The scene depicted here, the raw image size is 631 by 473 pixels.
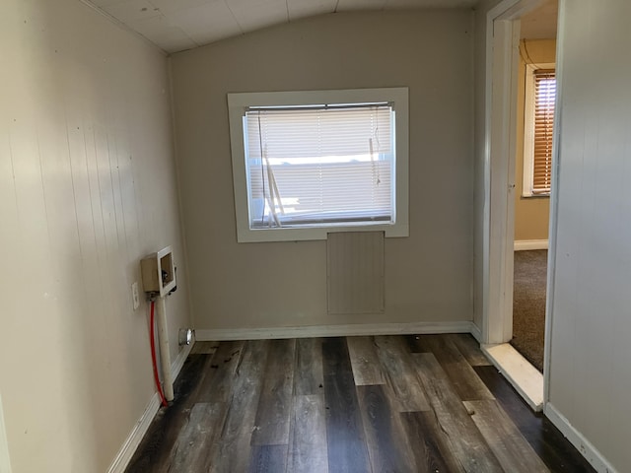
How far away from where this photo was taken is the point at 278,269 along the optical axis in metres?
3.38

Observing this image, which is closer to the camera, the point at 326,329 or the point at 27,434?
the point at 27,434

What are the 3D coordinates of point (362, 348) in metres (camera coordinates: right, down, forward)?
(0.34, 0.81, 3.23)

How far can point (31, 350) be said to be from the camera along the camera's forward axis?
1397 millimetres

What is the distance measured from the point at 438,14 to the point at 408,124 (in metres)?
0.78

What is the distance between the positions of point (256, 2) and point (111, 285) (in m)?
1.73

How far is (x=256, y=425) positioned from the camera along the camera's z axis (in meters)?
2.35

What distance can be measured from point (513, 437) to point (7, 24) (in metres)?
2.62

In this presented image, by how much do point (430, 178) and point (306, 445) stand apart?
6.66 ft

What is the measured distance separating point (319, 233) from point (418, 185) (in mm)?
808

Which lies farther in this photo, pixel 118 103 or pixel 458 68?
pixel 458 68

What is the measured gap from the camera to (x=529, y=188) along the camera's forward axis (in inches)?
217

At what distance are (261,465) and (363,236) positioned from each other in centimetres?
178

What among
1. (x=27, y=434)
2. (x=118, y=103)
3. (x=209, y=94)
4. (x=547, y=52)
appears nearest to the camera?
(x=27, y=434)

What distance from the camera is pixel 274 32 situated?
3.11 meters

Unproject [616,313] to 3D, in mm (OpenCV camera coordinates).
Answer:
(1201, 309, 1774)

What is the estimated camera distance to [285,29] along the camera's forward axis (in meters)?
3.11

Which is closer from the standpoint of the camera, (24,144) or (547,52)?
(24,144)

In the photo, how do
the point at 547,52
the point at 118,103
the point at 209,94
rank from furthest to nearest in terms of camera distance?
the point at 547,52 → the point at 209,94 → the point at 118,103

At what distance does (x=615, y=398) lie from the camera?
179cm

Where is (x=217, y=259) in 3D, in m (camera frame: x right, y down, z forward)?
(-0.74, 0.17, 3.36)

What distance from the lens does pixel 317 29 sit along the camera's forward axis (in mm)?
3117

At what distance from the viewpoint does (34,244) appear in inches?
56.3
